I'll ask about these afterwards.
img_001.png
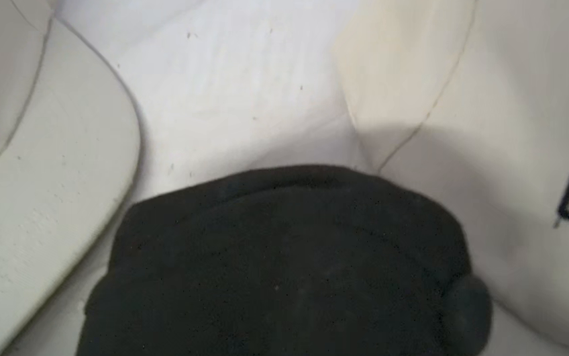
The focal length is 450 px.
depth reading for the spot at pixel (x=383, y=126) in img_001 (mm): 148
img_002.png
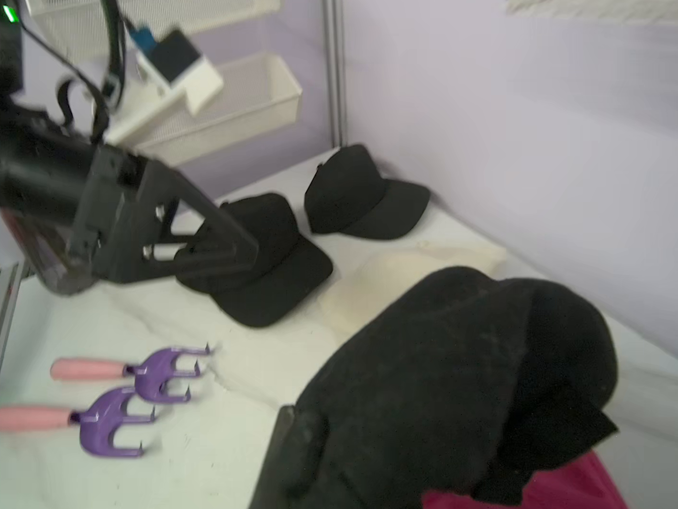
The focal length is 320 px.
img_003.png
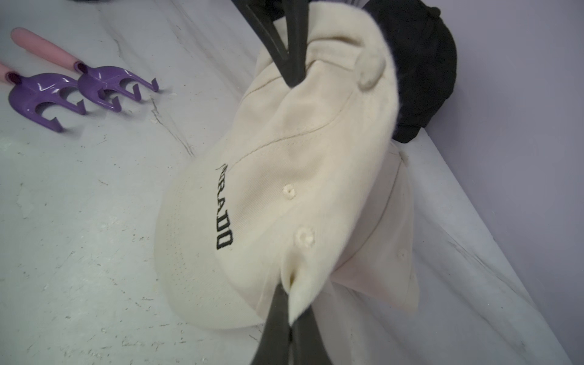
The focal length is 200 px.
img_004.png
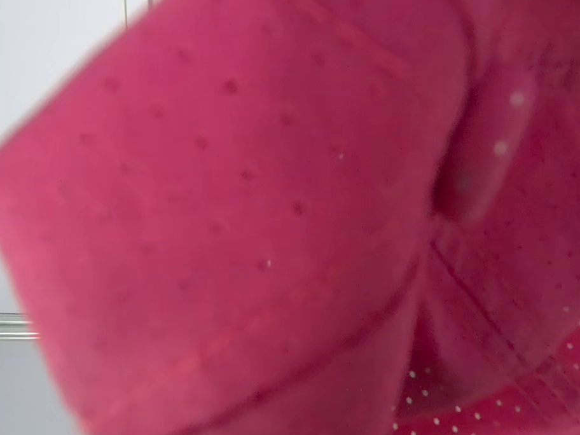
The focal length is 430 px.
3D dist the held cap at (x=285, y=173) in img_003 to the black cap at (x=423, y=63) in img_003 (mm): 246
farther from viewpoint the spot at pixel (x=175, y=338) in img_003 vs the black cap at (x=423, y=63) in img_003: black cap at (x=423, y=63) in img_003
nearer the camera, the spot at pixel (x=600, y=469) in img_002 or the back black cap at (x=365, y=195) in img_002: spot at pixel (x=600, y=469) in img_002
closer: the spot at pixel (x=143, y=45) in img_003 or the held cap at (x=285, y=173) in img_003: held cap at (x=285, y=173) in img_003
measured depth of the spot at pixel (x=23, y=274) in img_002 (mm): 546
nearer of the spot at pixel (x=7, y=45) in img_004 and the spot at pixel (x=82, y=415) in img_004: spot at pixel (x=82, y=415) in img_004
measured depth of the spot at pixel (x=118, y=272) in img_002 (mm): 155
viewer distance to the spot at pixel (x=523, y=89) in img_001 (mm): 108
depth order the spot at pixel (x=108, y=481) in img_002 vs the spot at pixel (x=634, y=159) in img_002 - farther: spot at pixel (x=634, y=159) in img_002
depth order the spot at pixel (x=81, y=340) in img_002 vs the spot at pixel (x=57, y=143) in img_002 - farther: spot at pixel (x=81, y=340) in img_002
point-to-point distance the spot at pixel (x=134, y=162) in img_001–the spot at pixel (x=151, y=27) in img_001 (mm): 69
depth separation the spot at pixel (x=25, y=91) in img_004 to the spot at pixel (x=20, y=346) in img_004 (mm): 347
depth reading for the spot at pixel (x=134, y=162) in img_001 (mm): 201
